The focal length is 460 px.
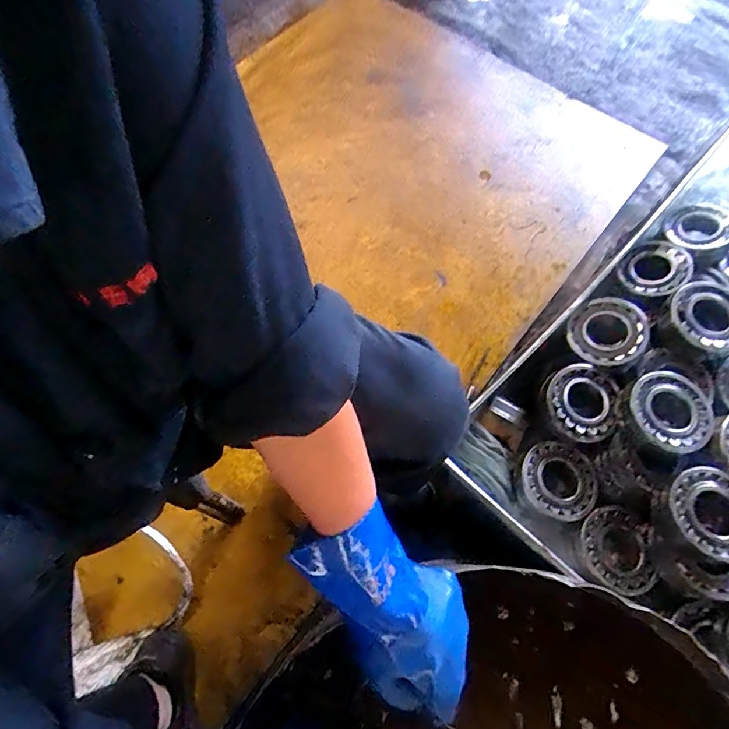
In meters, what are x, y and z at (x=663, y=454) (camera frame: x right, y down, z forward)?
(0.404, 0.121, 0.618)

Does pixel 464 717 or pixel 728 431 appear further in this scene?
pixel 728 431

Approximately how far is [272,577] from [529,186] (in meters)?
1.02

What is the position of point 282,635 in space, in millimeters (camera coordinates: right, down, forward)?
(-130, 433, 733)

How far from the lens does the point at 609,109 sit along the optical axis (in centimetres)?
126.2

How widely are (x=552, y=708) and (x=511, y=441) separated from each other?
360 millimetres

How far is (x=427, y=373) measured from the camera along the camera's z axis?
0.40m

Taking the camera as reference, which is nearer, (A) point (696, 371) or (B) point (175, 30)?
(B) point (175, 30)

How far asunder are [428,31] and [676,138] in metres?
0.80

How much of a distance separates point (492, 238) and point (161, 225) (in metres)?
0.94

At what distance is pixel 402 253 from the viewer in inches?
41.25

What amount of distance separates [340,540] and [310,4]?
5.927 feet

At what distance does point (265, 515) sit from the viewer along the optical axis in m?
0.81

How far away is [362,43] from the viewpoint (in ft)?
4.69

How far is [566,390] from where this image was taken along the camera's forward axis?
692 mm

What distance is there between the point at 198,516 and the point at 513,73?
134.8 cm

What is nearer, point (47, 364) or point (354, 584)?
point (47, 364)

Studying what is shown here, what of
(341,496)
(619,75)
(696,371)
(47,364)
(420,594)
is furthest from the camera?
(619,75)

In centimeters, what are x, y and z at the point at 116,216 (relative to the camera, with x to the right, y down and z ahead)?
(-10.1, -6.0, 18.7)

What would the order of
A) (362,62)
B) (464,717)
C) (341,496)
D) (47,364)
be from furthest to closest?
(362,62), (464,717), (341,496), (47,364)

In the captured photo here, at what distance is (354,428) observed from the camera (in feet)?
1.07

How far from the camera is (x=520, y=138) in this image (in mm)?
1099

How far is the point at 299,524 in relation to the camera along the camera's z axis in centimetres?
80.7
